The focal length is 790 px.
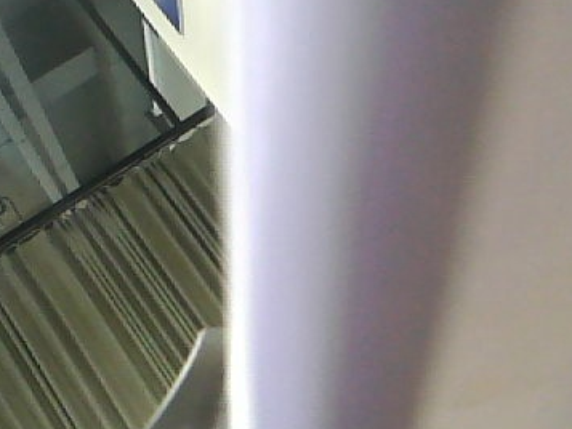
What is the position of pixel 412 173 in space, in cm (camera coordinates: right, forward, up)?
(0.9, 5.4, 0.3)

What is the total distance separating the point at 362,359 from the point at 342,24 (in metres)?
0.025

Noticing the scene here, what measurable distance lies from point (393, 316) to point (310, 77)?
2.1 cm

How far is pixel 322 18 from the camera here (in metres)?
0.049

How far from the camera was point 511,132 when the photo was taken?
0.282m

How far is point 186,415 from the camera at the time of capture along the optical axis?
3.53 inches

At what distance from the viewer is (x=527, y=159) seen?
0.939 feet

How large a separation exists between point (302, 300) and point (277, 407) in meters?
0.039

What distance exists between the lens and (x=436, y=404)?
1.120ft

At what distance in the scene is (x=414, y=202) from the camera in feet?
0.182

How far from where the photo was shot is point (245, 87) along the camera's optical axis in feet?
0.180

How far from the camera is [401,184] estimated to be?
0.054 m

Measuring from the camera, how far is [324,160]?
0.052 meters

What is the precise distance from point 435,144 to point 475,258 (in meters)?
0.266

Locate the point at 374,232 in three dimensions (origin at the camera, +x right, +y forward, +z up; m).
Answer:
(0.006, 0.054, -0.001)

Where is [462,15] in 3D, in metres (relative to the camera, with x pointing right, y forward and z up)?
(0.013, 0.059, 0.015)
